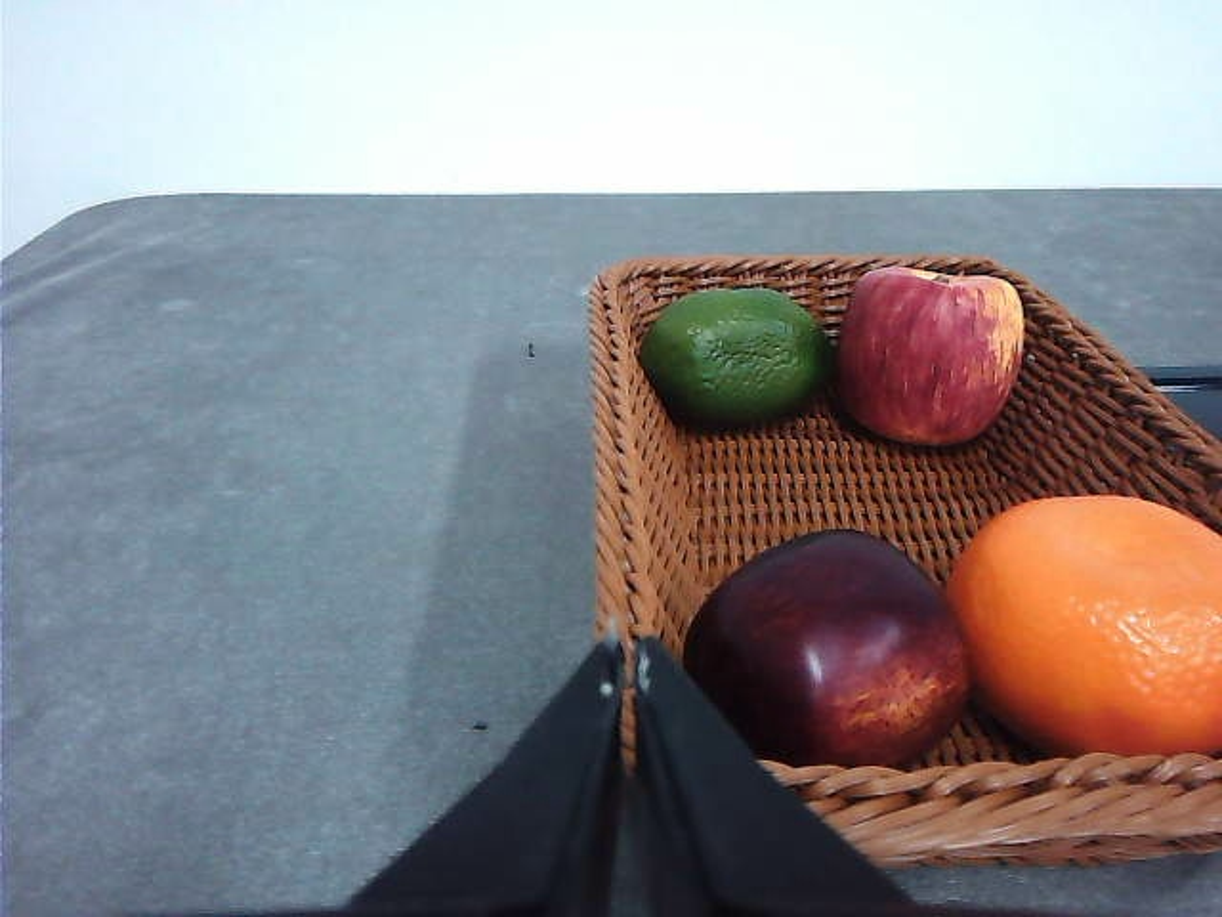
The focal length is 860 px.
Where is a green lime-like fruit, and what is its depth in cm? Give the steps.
Pixel: (732, 358)
Opposite edges: (727, 289), (743, 422)
Apparent size = sqrt((743 - 727)**2 + (422 - 289)**2) = 134 px
Actual size ~ 5.7 cm
Depth = focal length * actual size / apparent size = 860 * 5.7 / 134 = 36.6 cm
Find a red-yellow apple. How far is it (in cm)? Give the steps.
Pixel: (930, 342)
Opposite edges: (920, 444), (937, 274)
Apparent size = sqrt((937 - 920)**2 + (444 - 274)**2) = 171 px
Actual size ~ 6.6 cm
Depth = focal length * actual size / apparent size = 860 * 6.6 / 171 = 33.2 cm
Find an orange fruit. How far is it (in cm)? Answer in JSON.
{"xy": [1083, 597], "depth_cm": 21.1}
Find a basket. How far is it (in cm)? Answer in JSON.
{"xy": [694, 505], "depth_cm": 33.4}
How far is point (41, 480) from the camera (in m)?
0.363
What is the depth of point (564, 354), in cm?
46.9
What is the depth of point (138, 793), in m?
0.239
